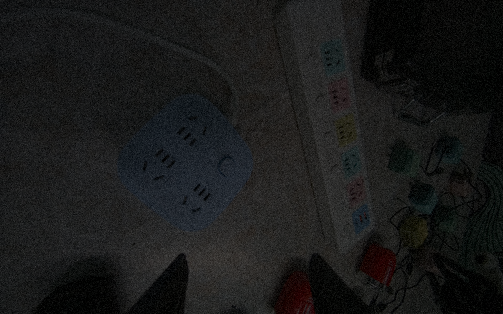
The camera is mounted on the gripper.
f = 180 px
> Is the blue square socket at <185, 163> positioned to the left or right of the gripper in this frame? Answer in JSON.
{"value": "left"}
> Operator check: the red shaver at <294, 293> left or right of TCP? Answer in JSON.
{"value": "right"}
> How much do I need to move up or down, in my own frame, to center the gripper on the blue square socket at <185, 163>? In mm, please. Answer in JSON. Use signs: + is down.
{"down_mm": -17}
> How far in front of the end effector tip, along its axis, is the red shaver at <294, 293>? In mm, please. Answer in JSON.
{"value_mm": 69}
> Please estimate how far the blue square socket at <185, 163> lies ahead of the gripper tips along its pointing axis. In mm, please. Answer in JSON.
{"value_mm": 74}
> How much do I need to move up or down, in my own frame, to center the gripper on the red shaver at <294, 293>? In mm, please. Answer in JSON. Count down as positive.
{"down_mm": 161}
